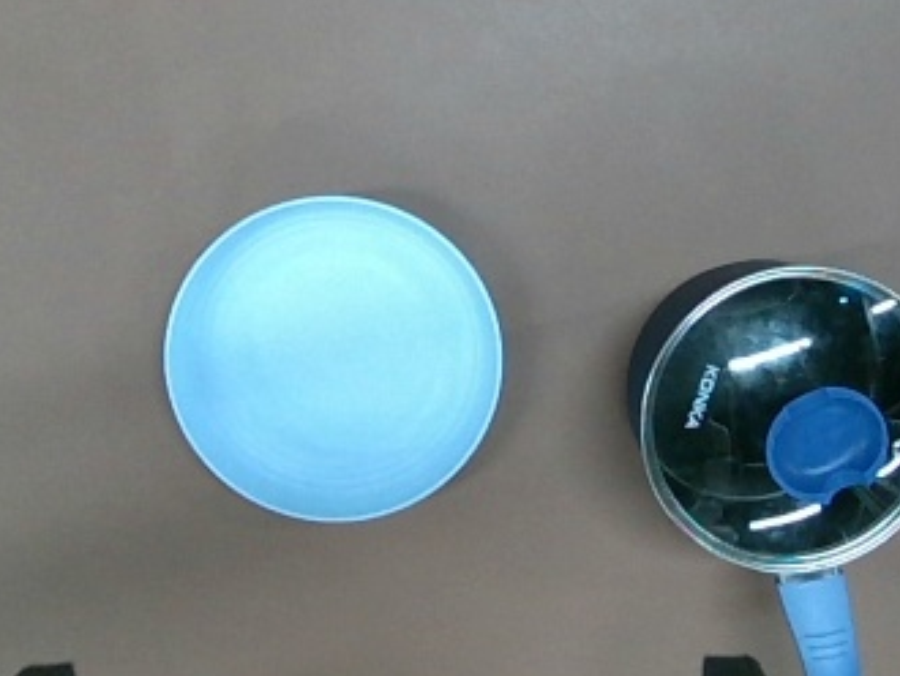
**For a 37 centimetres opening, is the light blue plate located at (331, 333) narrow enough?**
Yep

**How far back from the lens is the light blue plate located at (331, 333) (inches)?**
25.5

